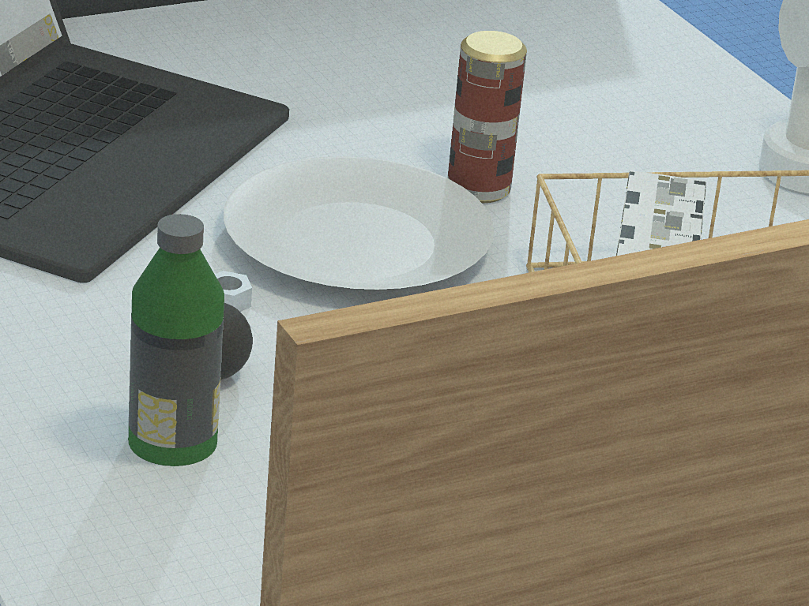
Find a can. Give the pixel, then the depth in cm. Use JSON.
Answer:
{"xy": [487, 114], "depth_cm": 199.0}

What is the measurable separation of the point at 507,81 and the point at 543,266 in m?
0.153

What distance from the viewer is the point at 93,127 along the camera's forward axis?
2072mm

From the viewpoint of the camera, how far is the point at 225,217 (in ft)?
6.358

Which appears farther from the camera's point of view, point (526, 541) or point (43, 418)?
point (43, 418)

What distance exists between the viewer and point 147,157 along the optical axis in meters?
2.034

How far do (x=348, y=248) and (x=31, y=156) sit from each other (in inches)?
10.94

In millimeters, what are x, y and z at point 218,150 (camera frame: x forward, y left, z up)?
(2054, 153, 126)

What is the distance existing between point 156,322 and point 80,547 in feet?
0.505

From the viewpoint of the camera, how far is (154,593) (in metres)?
1.562

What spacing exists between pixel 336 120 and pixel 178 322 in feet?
1.820

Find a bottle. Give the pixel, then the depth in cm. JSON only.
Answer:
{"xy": [175, 349], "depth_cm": 163.5}

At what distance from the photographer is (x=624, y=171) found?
2104 millimetres

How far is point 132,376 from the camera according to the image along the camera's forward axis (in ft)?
5.468

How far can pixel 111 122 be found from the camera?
2.081 m

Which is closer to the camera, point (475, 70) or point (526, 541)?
point (526, 541)

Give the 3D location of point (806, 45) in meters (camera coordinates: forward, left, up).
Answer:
(2.034, -0.328, 0.211)

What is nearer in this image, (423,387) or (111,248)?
(423,387)

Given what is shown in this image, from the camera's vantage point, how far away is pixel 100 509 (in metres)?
1.634
